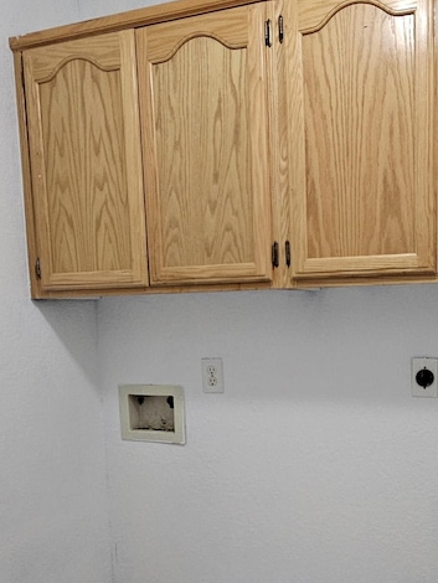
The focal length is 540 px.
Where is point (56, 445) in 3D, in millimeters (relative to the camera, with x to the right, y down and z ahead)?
(-536, 521, 1822)

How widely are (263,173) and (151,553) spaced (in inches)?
56.1

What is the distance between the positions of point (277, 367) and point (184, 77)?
34.5 inches

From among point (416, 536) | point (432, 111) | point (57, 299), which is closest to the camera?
point (432, 111)

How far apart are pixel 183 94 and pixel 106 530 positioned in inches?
60.5

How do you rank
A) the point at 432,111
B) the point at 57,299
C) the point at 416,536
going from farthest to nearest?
the point at 57,299, the point at 416,536, the point at 432,111

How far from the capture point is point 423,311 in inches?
61.3

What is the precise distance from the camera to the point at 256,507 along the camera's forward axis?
1.77 m

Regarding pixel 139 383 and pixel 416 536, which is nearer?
pixel 416 536

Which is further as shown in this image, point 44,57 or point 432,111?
point 44,57

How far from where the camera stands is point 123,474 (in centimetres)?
201

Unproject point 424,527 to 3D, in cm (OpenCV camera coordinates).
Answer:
(64, 73, 153)

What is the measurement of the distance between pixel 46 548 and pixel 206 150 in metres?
1.34

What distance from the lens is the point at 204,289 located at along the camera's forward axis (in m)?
1.55

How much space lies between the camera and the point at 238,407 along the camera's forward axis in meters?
1.81

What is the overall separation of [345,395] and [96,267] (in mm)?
851

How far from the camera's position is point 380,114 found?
53.0 inches

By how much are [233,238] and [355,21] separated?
1.94ft

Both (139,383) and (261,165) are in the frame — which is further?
(139,383)

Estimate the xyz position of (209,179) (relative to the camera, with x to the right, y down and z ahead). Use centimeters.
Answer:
(-2, -29, 154)

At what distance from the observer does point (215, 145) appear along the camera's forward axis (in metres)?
1.53

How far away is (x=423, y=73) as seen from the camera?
130cm

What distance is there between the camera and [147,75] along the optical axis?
163 cm
